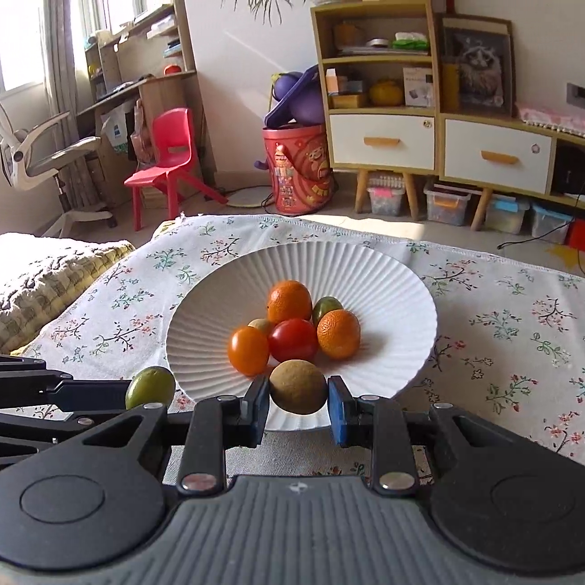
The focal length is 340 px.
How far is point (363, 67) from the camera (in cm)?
97.4
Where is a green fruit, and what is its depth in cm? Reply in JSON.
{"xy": [154, 384], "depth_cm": 16.3}
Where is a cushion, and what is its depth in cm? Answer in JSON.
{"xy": [24, 279], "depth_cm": 35.4}
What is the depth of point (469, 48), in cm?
79.7
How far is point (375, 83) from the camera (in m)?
0.983
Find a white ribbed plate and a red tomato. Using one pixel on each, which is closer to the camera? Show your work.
White ribbed plate: at (391, 301), depth: about 26.9 cm
Red tomato: at (294, 340), depth: about 24.1 cm
Comparison: 24.1 < 26.9
Closer to the camera: red tomato
